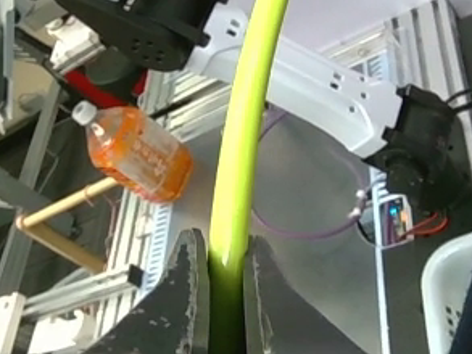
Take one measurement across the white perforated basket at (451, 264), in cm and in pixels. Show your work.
Actual size ~ 9.7 cm
Opposite edges: (428, 349), (456, 238)
Size in pixels = sqrt((456 - 428)**2 + (349 - 238)**2) = 114 px
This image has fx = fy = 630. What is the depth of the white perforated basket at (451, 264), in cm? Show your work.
Depth = focal length * actual size / size in pixels = 630 * 9.7 / 114 = 53.6 cm
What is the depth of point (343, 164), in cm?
80.4
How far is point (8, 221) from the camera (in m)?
2.418
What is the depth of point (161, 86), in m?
1.207
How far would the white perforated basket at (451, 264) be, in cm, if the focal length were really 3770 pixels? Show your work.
Depth = focal length * actual size / size in pixels = 3770 * 9.7 / 114 = 320.8 cm
